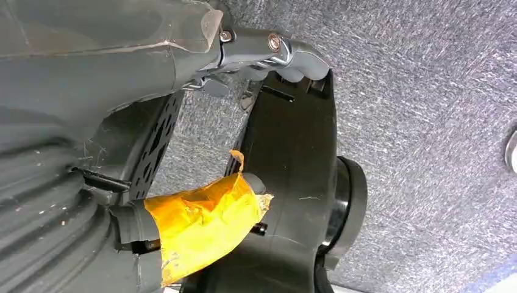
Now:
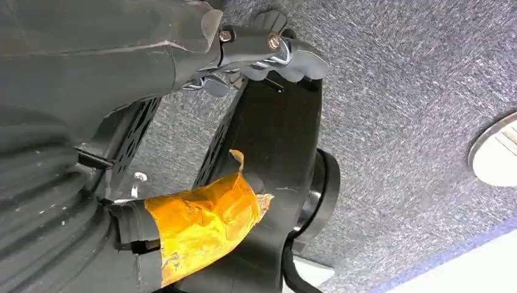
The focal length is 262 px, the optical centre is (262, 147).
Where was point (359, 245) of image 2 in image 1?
[399, 266]
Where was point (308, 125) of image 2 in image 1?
[325, 131]
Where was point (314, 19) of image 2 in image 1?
[317, 37]
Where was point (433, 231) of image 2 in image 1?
[481, 244]
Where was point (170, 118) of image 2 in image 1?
[188, 151]
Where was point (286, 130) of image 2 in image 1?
[302, 138]
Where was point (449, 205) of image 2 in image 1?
[494, 212]
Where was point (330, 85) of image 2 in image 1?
[342, 100]
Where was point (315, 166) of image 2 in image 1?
[338, 172]
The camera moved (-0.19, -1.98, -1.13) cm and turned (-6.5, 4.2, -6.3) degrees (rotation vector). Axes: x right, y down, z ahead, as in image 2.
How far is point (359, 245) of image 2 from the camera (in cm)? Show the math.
Same point in image 1: (399, 266)
Lens distortion: small
Without the rotation = (399, 266) rotated by (6.5, -4.2, 6.3) degrees = (359, 241)
Parallax in y = 241 - 245 = -4 px, too small to triangulate
Depth ≈ 129.8 cm
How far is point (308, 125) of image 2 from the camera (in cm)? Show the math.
Same point in image 1: (325, 131)
Lens distortion: small
Without the rotation = (325, 131) rotated by (6.5, -4.2, 6.3) degrees = (309, 107)
Parallax in y = 107 - 125 = -18 px
Pixels from centre = 107 - 147 = -40 px
Depth = (focal length * move down - pixels from centre * move ahead) / parallax = (262 * (-1.98) - (-40) * (-1.13)) / (-18) = (-518.76 - 45.2) / (-18) = -563.96 / (-18) = 31.3 cm
